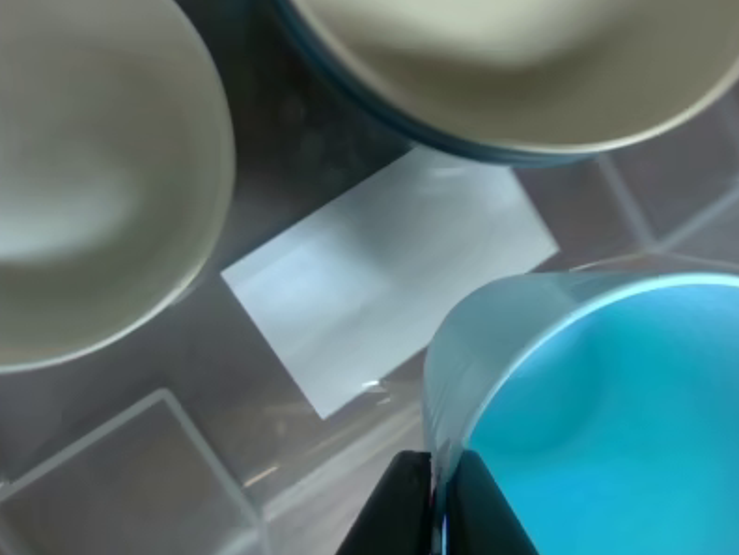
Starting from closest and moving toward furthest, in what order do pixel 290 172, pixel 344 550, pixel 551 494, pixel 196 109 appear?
pixel 344 550, pixel 551 494, pixel 196 109, pixel 290 172

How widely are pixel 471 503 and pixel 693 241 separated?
9.98 inches

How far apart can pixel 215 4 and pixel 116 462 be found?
7.04 inches

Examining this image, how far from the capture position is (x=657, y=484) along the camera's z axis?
0.136 meters

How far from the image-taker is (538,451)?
0.545ft

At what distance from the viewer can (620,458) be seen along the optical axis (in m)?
0.148

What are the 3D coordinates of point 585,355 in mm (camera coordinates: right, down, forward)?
(59, 21, 160)

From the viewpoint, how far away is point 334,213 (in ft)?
0.813

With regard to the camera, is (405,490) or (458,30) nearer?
(405,490)

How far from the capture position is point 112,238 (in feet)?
0.754

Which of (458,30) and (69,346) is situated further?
(458,30)

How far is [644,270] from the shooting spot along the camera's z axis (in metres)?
0.273

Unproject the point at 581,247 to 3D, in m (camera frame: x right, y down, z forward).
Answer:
(0.096, -0.013, 0.267)

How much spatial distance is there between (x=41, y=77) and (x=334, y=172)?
0.357 feet

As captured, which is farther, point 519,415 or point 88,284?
point 88,284

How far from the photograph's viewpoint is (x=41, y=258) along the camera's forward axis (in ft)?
0.724

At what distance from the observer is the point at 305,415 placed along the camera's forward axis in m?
0.250

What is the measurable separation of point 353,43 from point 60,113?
10.9 cm

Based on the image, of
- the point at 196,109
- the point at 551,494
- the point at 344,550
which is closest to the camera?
the point at 344,550

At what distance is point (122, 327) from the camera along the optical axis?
17.5 cm

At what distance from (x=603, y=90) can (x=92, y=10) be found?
0.549 feet

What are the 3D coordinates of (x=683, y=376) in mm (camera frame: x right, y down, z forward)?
(73, 23, 134)

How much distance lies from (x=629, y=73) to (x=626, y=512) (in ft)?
0.476
